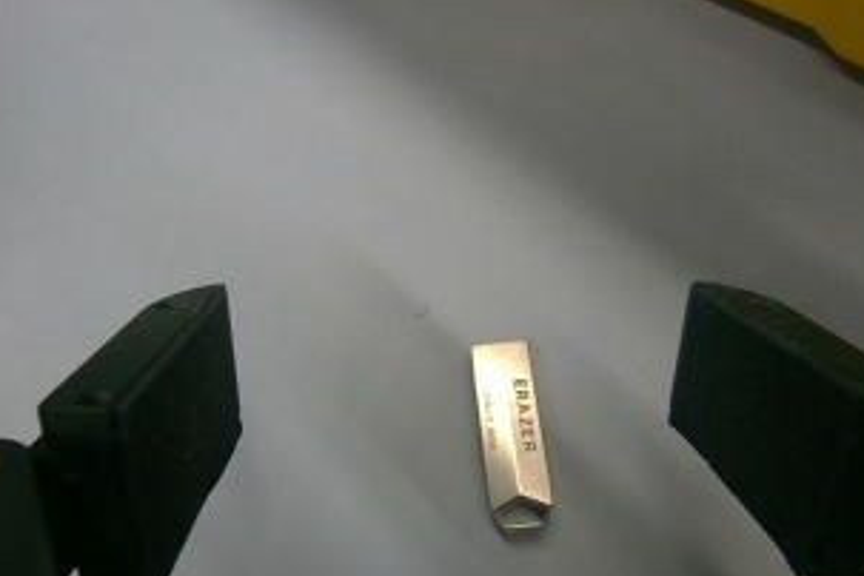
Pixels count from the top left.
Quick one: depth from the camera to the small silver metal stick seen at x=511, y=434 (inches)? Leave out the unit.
5
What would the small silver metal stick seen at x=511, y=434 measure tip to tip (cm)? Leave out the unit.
4
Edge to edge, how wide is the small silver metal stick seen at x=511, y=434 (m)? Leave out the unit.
0.01
